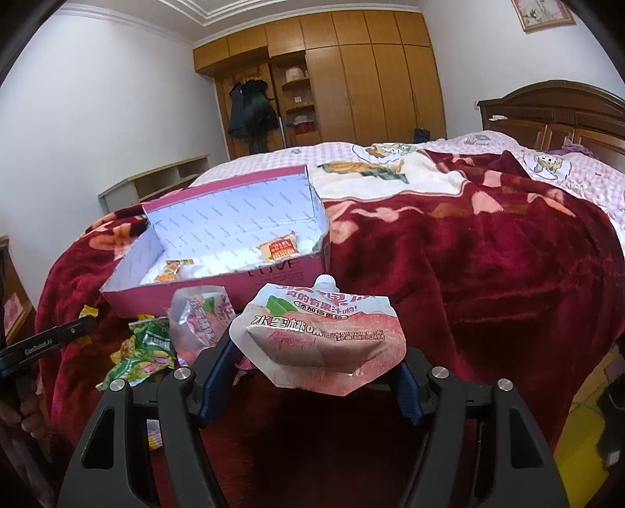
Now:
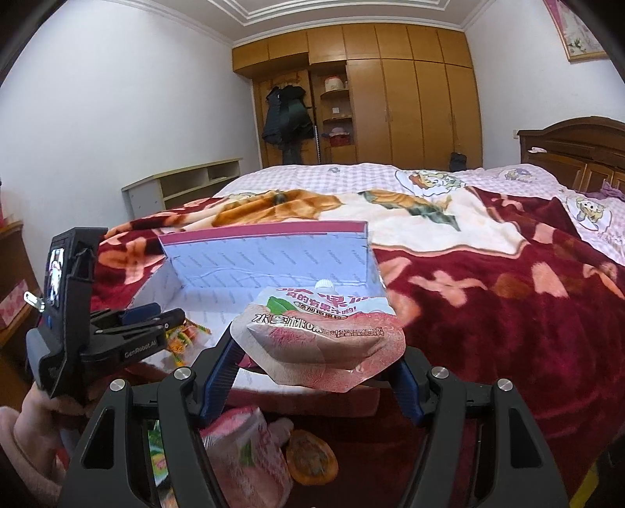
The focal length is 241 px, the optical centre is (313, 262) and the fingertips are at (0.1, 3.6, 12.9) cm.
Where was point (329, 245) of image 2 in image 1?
[280, 188]
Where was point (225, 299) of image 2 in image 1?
[201, 252]
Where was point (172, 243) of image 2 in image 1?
[154, 209]
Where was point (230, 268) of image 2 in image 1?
[204, 223]
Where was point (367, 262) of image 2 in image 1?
[312, 199]
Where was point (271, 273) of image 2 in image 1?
[237, 221]
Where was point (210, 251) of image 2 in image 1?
[187, 210]
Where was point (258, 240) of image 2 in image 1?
[225, 193]
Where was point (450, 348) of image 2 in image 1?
[382, 249]
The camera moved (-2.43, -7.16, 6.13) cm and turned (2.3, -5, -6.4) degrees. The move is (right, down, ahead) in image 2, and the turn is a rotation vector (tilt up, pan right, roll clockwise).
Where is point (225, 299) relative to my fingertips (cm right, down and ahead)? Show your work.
In image 1: (201, 252)
Lens distortion: too large to triangulate
Depth ≈ 29.3 cm
Right of the camera ≈ -11.3 cm
Down from the camera ≈ 4.8 cm
Offset = (right, down, depth) − fingertips = (-11.3, 4.8, 29.3) − (0.1, 3.6, 12.9) = (-11.4, 1.2, 16.4) cm
Between the fingers? no
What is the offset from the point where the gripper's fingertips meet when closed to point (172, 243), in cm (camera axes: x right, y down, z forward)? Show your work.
In image 1: (154, 209)
Lens distortion: too large to triangulate
Depth ≈ 28.4 cm
Right of the camera ≈ -19.0 cm
Down from the camera ≈ -2.6 cm
Offset = (right, down, depth) − fingertips = (-19.0, -2.6, 28.4) − (0.1, 3.6, 12.9) = (-19.1, -6.2, 15.5) cm
Between the fingers? no
